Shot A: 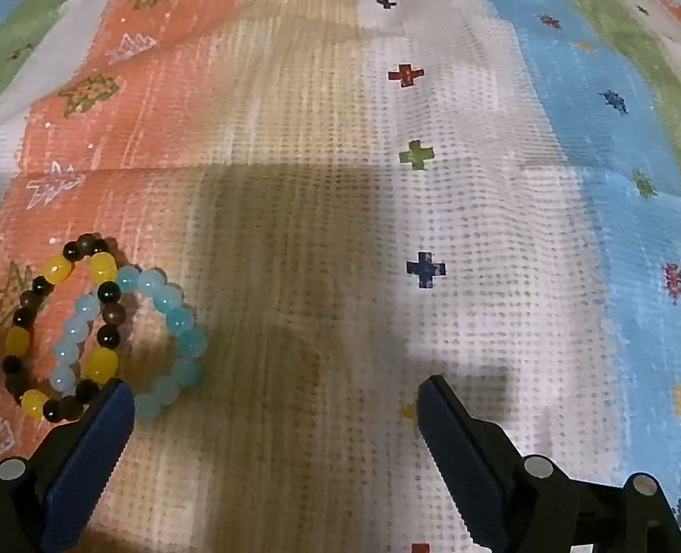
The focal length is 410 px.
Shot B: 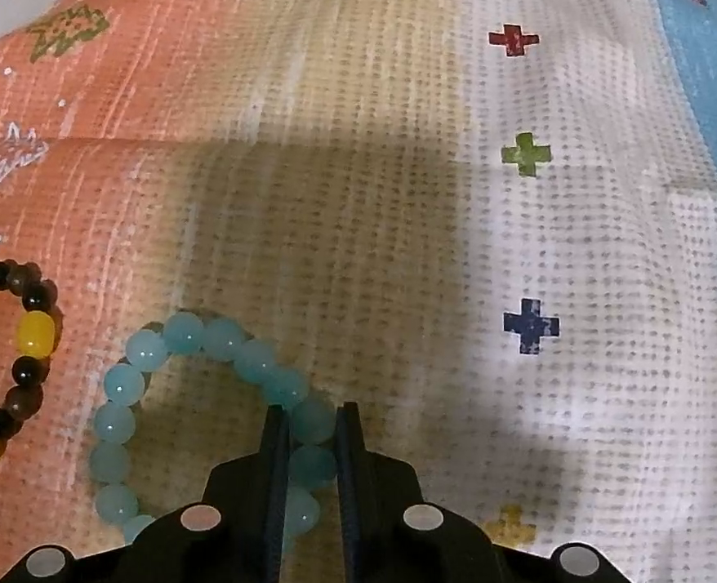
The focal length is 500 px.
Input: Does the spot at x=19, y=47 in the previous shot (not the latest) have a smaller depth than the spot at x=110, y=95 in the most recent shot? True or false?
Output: False
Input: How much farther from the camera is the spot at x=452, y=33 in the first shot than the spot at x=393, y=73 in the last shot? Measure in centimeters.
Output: 6.3
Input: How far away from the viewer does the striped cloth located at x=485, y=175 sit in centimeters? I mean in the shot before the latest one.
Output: 18.3
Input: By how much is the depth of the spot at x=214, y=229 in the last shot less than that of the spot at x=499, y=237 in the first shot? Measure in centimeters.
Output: 2.5
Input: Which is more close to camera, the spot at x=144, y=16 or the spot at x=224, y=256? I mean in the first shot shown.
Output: spot at x=224, y=256
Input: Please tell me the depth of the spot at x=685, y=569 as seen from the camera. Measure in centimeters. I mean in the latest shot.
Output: 10.5
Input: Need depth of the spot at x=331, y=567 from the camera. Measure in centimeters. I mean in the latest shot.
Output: 10.9
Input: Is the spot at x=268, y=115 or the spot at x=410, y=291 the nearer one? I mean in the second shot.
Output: spot at x=410, y=291
